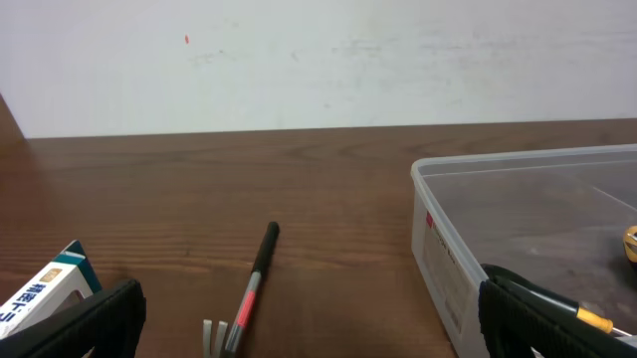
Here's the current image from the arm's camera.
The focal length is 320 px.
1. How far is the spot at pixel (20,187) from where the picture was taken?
473mm
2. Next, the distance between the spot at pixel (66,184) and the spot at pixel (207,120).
238mm
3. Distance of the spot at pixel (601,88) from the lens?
558mm
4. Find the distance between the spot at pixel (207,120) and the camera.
596mm
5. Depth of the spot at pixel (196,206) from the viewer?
420mm
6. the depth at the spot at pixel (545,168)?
329mm
